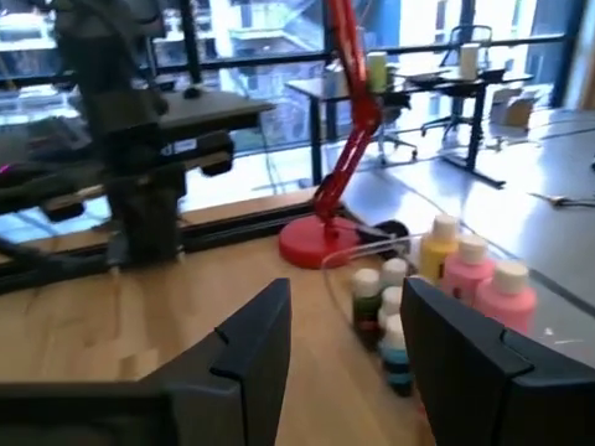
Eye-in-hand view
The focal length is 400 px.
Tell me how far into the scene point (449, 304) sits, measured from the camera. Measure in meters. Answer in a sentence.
The distance between the lens and point (449, 304) is 0.084 m.
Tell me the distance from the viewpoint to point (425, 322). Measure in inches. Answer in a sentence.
Point (425, 322) lies at roughly 3.3 in from the camera.
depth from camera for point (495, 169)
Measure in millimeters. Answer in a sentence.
From the viewpoint of this photo, point (495, 169) is 3257 mm away.
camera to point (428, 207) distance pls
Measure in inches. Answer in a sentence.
Measured from the camera, point (428, 207) is 106.7 in away.
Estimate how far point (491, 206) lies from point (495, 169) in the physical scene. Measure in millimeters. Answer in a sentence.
Point (495, 169) and point (491, 206) are 744 mm apart.
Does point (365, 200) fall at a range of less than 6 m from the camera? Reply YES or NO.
YES
